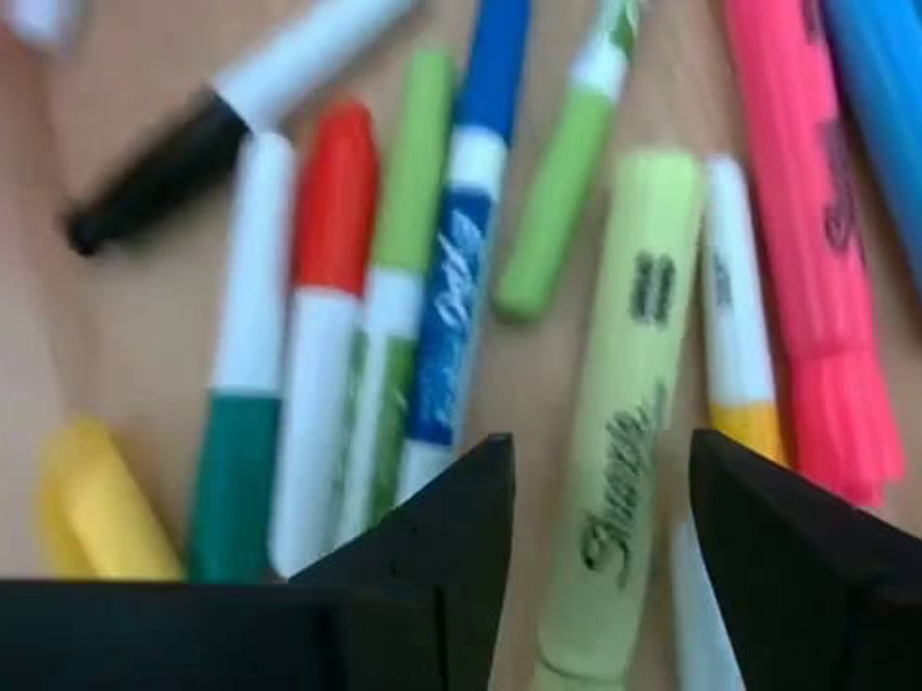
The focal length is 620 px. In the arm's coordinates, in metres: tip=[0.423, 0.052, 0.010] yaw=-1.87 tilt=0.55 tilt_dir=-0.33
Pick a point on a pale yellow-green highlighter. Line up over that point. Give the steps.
Pale yellow-green highlighter: at (621, 423)
Spot straight below the gripper: (595, 453)
Offset right in the image ≈ 0.005 m
Offset up in the image ≈ 0.005 m
Image right, in the arm's axes = (cos(yaw), sin(yaw)) = (cos(-1.87), sin(-1.87)) = (-0.295, -0.956)
Image up, in the arm's axes = (-sin(yaw), cos(yaw)) = (0.956, -0.295)
Move = offset right * image right + offset up * image up = 0.005 * (-0.295, -0.956) + 0.005 * (0.956, -0.295) = (0.003, -0.006) m
Target = tip + move = (0.423, 0.052) + (0.003, -0.006) = (0.426, 0.046) m
Length of the move = sqrt(0.003^2 + (-0.006)^2) = 0.007 m
Lined up to begin with (within 0.02 m)? 0.007 < 0.02, so yes
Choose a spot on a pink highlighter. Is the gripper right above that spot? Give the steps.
Pink highlighter: at (803, 229)
Spot straight below the gripper: (595, 453)
Offset right in the image ≈ 0.041 m
Offset up in the image ≈ 0.042 m
Image right, in the arm's axes = (cos(yaw), sin(yaw)) = (cos(-1.87), sin(-1.87)) = (-0.295, -0.956)
Image up, in the arm's axes = (-sin(yaw), cos(yaw)) = (0.956, -0.295)
Move = offset right * image right + offset up * image up = 0.041 * (-0.295, -0.956) + 0.042 * (0.956, -0.295) = (0.028, -0.052) m
Target = tip + move = (0.423, 0.052) + (0.028, -0.052) = (0.451, 0.000) m
Length of the move = sqrt(0.028^2 + (-0.052)^2) = 0.059 m
Lined up (within 0.02 m)? 0.059 >= 0.02, so no
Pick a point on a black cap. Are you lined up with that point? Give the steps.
Black cap: at (225, 116)
Spot straight below the gripper: (595, 453)
Offset right in the image ≈ -0.071 m
Offset up in the image ≈ 0.064 m
Image right, in the arm's axes = (cos(yaw), sin(yaw)) = (cos(-1.87), sin(-1.87)) = (-0.295, -0.956)
Image up, in the arm's axes = (-sin(yaw), cos(yaw)) = (0.956, -0.295)
Move = offset right * image right + offset up * image up = -0.071 * (-0.295, -0.956) + 0.064 * (0.956, -0.295) = (0.082, 0.049) m
Target = tip + move = (0.423, 0.052) + (0.082, 0.049) = (0.505, 0.101) m
Length of the move = sqrt(0.082^2 + 0.049^2) = 0.096 m
Lined up (within 0.02 m)? 0.096 >= 0.02, so no
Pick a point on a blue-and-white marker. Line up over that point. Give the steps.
Blue-and-white marker: at (467, 250)
Spot straight below the gripper: (595, 453)
Offset right in the image ≈ -0.023 m
Offset up in the image ≈ 0.039 m
Image right, in the arm's axes = (cos(yaw), sin(yaw)) = (cos(-1.87), sin(-1.87)) = (-0.295, -0.956)
Image up, in the arm's axes = (-sin(yaw), cos(yaw)) = (0.956, -0.295)
Move = offset right * image right + offset up * image up = -0.023 * (-0.295, -0.956) + 0.039 * (0.956, -0.295) = (0.044, 0.010) m
Target = tip + move = (0.423, 0.052) + (0.044, 0.010) = (0.467, 0.062) m
Length of the move = sqrt(0.044^2 + 0.010^2) = 0.045 m
Lined up to begin with (within 0.02 m)? 0.045 >= 0.02, so no
